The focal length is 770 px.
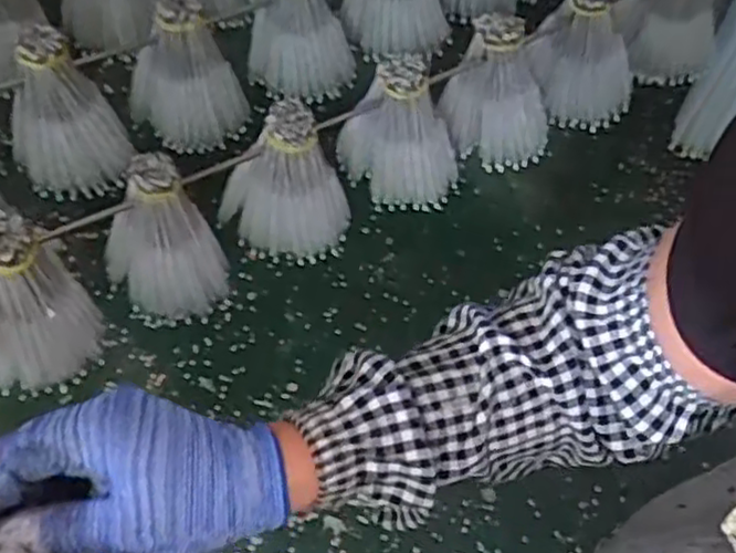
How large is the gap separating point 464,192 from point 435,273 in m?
0.129

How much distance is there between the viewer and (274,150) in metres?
0.512

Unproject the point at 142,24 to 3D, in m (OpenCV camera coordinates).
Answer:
(-0.190, -0.211, 0.663)

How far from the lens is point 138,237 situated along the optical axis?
19.57 inches

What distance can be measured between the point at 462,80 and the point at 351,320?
33.7 centimetres

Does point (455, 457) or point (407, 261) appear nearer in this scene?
point (455, 457)

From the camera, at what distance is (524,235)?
0.954 metres

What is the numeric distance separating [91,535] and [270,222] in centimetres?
26.8

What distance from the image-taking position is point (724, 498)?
1.489ft

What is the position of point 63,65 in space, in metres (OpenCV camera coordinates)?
(-0.209, -0.144, 0.540)

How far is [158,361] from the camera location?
821 mm

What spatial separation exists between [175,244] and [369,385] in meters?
0.175

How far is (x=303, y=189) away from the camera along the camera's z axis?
53.9 centimetres

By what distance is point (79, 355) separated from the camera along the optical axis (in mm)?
492

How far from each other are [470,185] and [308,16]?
1.333 ft

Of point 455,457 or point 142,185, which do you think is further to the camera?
point 142,185

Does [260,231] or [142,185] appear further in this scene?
[260,231]

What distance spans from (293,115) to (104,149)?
157mm

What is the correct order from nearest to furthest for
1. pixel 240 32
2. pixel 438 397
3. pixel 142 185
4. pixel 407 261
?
pixel 438 397, pixel 142 185, pixel 240 32, pixel 407 261

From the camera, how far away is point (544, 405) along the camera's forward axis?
419mm

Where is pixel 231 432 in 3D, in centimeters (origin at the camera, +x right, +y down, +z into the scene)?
(-6.7, 7.7, 37.6)

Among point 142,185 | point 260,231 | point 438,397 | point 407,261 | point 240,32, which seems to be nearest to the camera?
point 438,397

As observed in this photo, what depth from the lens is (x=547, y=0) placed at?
0.821 meters
